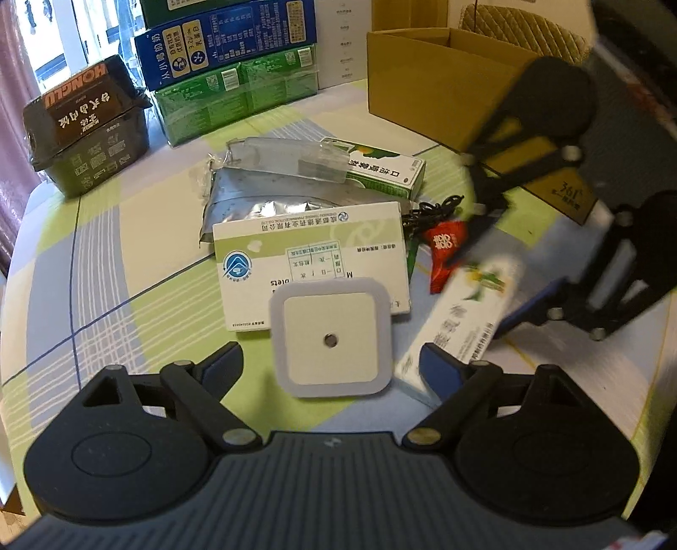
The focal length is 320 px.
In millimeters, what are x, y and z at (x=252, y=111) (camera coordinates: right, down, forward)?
(-125, -249, 441)

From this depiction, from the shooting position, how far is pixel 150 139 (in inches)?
17.19

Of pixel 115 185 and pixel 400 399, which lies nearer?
pixel 400 399

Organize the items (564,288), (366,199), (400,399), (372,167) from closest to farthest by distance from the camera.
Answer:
(564,288)
(400,399)
(366,199)
(372,167)

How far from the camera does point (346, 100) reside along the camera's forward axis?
0.466 m

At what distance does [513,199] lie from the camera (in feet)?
0.955

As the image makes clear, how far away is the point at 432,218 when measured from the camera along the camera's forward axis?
249 millimetres

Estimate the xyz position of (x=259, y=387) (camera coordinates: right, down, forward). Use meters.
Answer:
(-0.046, 0.074, 0.186)

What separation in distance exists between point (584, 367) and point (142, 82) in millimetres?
577

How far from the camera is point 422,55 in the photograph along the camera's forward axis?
0.962 ft

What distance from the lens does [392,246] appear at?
192 millimetres

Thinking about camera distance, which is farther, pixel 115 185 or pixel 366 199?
pixel 115 185

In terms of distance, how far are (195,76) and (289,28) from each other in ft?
0.532

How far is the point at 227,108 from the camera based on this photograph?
41.1 cm

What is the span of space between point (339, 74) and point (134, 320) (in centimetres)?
52.5

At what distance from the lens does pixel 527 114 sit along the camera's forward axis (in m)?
0.120

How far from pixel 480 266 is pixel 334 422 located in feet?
0.428

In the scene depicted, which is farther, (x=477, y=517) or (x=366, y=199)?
(x=366, y=199)

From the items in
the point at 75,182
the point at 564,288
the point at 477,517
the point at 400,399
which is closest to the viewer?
the point at 477,517

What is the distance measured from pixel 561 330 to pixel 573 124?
0.515 ft

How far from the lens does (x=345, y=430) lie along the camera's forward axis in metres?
0.166

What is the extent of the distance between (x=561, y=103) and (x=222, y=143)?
1.325 ft

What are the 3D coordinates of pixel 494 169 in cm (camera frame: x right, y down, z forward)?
(18.7, -11.6, 31.5)
